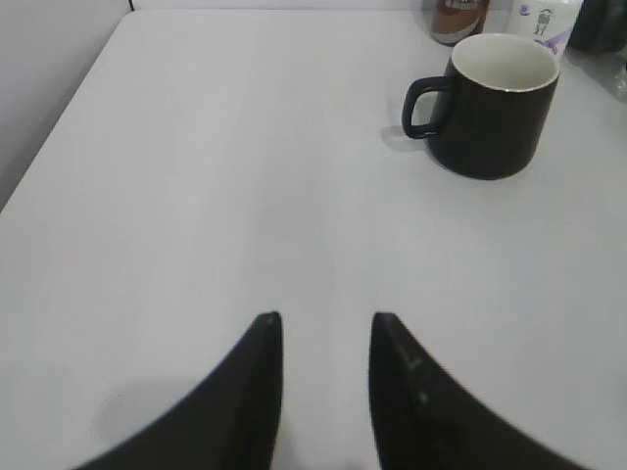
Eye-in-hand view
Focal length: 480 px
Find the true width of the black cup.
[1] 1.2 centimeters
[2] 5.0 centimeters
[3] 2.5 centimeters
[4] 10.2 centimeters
[4]
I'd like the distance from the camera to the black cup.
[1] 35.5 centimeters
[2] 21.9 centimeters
[1]
